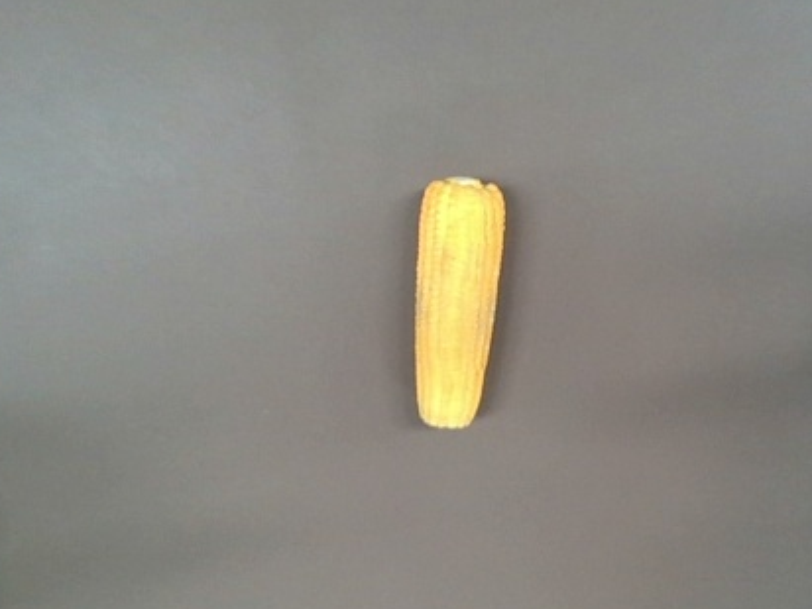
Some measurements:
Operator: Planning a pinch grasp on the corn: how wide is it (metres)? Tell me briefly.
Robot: Edge to edge, the corn spans 0.048 m.
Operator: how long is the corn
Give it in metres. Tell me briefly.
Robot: The length of the corn is about 0.156 m.
